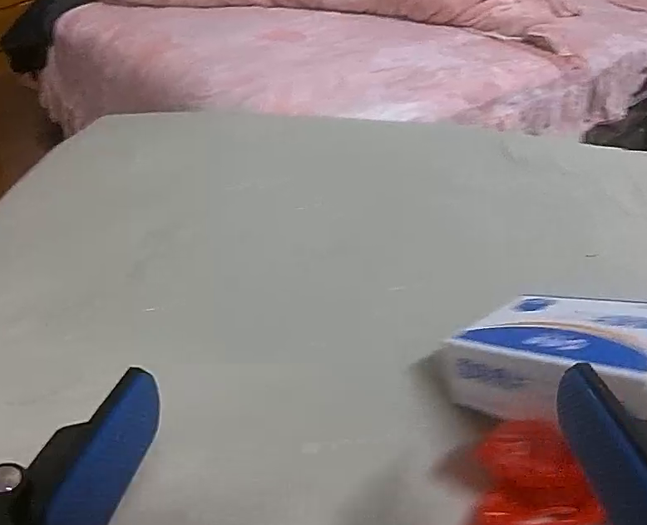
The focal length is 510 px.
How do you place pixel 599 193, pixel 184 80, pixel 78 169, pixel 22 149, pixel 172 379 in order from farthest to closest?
pixel 22 149 → pixel 184 80 → pixel 78 169 → pixel 599 193 → pixel 172 379

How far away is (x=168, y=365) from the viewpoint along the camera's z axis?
0.234 metres

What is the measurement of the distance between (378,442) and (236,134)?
0.307 meters

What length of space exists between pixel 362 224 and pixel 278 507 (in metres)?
0.190

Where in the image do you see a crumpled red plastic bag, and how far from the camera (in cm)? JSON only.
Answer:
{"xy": [525, 490], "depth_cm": 16.8}

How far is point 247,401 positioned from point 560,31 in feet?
3.255

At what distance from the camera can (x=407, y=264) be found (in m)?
0.290

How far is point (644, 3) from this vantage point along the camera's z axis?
141.0 cm

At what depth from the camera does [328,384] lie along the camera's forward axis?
8.92 inches

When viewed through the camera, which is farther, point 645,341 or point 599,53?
point 599,53

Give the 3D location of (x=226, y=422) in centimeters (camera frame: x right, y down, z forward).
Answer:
(-4.2, 6.9, 21.0)

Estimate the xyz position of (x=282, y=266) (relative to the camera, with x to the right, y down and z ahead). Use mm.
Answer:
(-23, 2, 290)

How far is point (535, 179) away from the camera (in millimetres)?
364

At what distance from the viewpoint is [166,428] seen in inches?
8.13

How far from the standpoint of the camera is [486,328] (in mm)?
206

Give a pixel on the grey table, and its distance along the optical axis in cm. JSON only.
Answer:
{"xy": [276, 257], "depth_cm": 29.6}

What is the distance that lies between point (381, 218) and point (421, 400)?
0.458 ft

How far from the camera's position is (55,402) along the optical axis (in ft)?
0.698

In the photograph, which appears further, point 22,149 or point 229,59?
point 22,149
